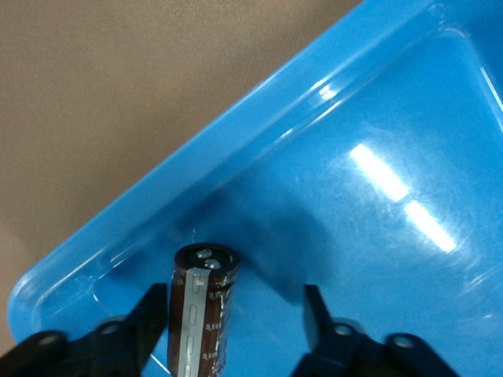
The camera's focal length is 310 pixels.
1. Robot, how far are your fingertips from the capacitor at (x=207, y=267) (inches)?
2.0 inches
